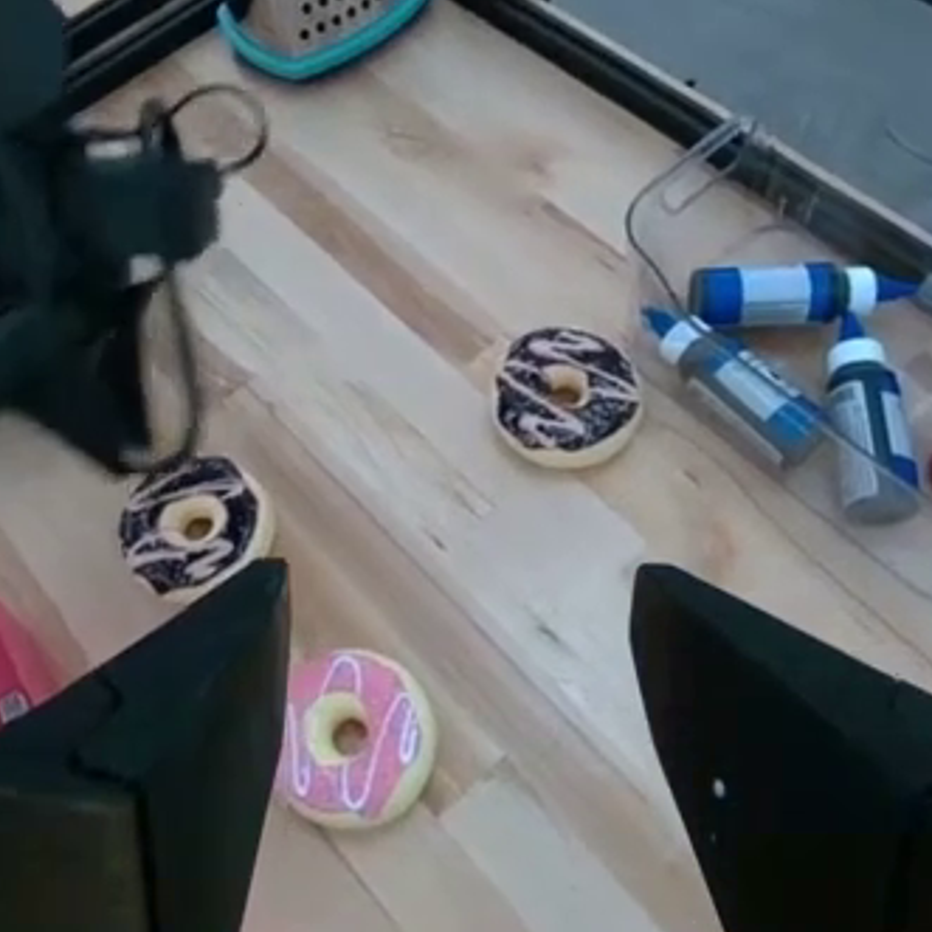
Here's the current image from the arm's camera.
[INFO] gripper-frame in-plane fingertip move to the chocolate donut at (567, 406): right 9 centimeters; down 10 centimeters
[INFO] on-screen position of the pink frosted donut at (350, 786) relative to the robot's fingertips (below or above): below
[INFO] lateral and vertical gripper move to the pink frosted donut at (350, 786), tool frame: left 2 centimeters; down 24 centimeters
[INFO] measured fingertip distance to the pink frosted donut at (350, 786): 34 centimeters
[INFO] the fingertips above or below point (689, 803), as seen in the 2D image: above
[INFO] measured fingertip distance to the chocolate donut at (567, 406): 40 centimeters
